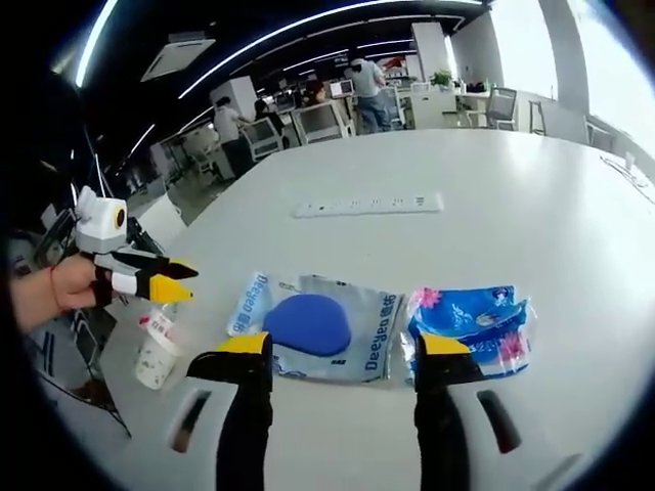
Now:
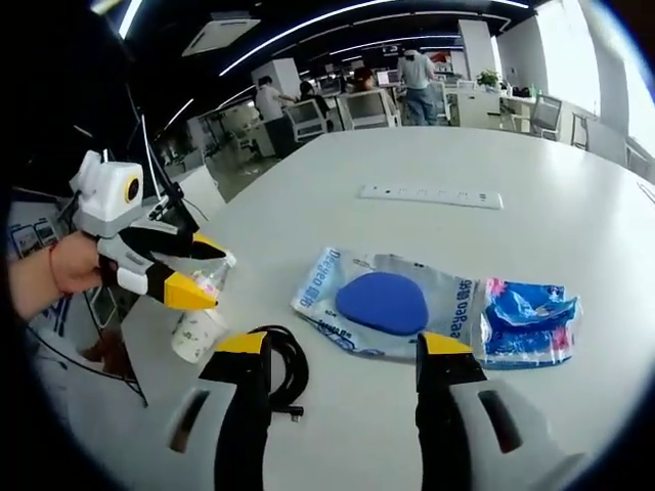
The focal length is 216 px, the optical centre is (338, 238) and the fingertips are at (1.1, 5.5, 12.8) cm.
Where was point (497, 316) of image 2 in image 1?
[425, 332]
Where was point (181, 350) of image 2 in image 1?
[143, 377]
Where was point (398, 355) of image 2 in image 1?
[320, 376]
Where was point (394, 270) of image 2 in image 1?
[318, 291]
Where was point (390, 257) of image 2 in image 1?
[313, 277]
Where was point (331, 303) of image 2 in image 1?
[260, 327]
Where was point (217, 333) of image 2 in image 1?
[170, 361]
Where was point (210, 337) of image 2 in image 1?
[164, 364]
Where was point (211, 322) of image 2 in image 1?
[163, 351]
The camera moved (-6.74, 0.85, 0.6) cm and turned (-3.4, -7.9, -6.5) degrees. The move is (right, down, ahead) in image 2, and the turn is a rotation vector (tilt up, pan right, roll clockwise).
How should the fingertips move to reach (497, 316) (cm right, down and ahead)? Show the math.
Same point in image 1: (425, 332)
Lens distortion: too large to triangulate
Estimated depth ≈ 16.1 cm
Right of the camera ≈ 15.8 cm
Down from the camera ≈ 7.8 cm
Offset = (right, down, depth) − fingertips = (15.8, 7.8, 16.1) − (1.1, 5.5, 12.8) = (14.7, 2.3, 3.3) cm
Would the fingertips close on that exact spot? no
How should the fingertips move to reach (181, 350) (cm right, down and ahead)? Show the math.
Same point in image 1: (143, 377)
Lens distortion: too large to triangulate
Estimated depth ≈ 20.0 cm
Right of the camera ≈ -20.7 cm
Down from the camera ≈ 14.8 cm
Offset = (right, down, depth) − fingertips = (-20.7, 14.8, 20.0) − (1.1, 5.5, 12.8) = (-21.8, 9.3, 7.2) cm
Would the fingertips close on that exact spot? no
